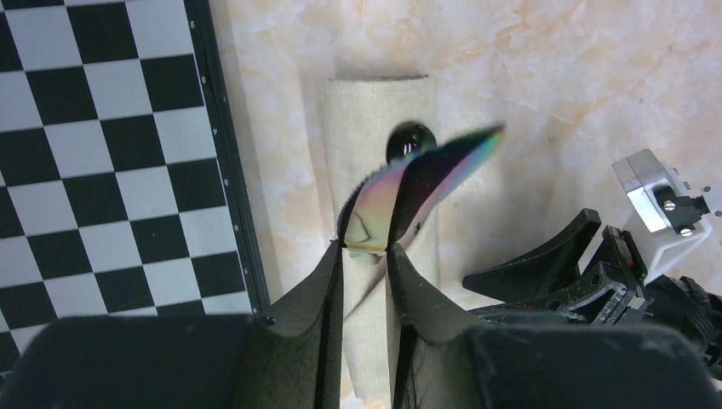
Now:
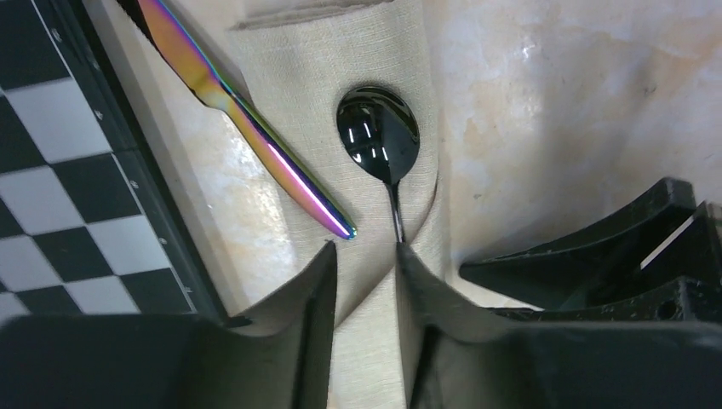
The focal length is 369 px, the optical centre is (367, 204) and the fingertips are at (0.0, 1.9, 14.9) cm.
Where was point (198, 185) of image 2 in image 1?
[262, 190]
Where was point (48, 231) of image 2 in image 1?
[146, 218]
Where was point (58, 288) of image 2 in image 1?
[138, 269]
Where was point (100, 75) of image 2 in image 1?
[225, 105]
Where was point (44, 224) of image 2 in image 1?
[146, 212]
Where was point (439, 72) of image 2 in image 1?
[433, 121]
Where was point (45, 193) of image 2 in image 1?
[155, 187]
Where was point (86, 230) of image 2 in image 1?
[178, 217]
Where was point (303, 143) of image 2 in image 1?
[357, 163]
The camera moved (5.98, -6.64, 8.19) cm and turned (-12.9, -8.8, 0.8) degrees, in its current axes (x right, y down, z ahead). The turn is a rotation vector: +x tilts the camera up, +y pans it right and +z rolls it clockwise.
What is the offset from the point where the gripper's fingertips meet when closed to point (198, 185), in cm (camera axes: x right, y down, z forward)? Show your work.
Match in image 1: (262, 190)
Lens distortion: small
With the camera's turn undone = (262, 190) rotated by (12.9, 8.8, -0.8) degrees = (318, 107)
Parallax in x = 318 - 198 = 120 px
Pixels from centre = 318 - 367 = -49 px
Depth = (focal length * move right - pixels from centre * move ahead) / parallax = (369 * 5.98 - (-49) * 8.19) / 120 = (2206.62 - (-401.31)) / 120 = 2607.93 / 120 = 21.7 cm
Right of the camera = (x - centre x) * depth / focal length = (198 - 367) * 21.7 / 369 = -9.9 cm
Down from the camera = (y - centre y) * depth / focal length = (185 - 204) * 21.7 / 369 = -1.1 cm
Offset = (right, down, depth) - fingertips = (-9.9, -1.1, 21.7) - (0.0, 1.9, 14.9) = (-9.9, -3.0, 6.8) cm
Would the fingertips close on that exact spot? no
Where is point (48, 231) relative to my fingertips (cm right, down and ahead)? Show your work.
Match in image 1: (146, 218)
Lens distortion: small
With the camera's turn undone = (146, 218) rotated by (12.9, 8.8, -0.8) degrees = (214, 139)
Parallax in x = 214 - 48 = 166 px
Pixels from centre = 214 - 367 = -153 px
Depth = (focal length * move right - pixels from centre * move ahead) / parallax = (369 * 5.98 - (-153) * 8.19) / 166 = (2206.62 - (-1253.07)) / 166 = 3459.69 / 166 = 20.8 cm
Right of the camera ~ -18.3 cm
Down from the camera ~ 1.5 cm
Offset = (right, down, depth) - fingertips = (-18.3, 1.5, 20.8) - (0.0, 1.9, 14.9) = (-18.3, -0.4, 5.9) cm
Would the fingertips close on that exact spot? no
